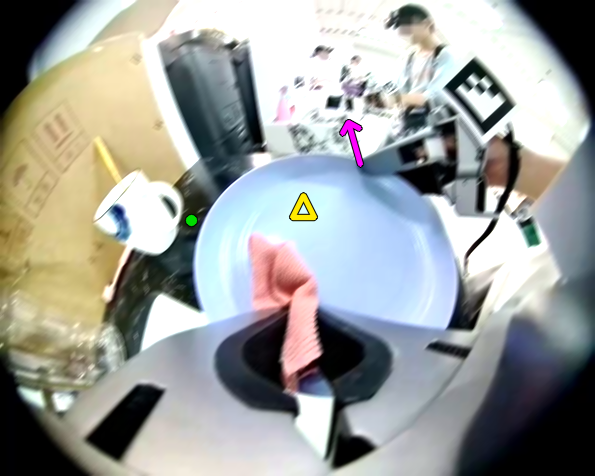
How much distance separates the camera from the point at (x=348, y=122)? Around 0.646 meters
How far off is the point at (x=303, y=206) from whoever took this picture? Around 0.176 meters
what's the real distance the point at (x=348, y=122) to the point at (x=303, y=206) Around 0.833 meters
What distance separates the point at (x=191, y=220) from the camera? Around 0.170 meters
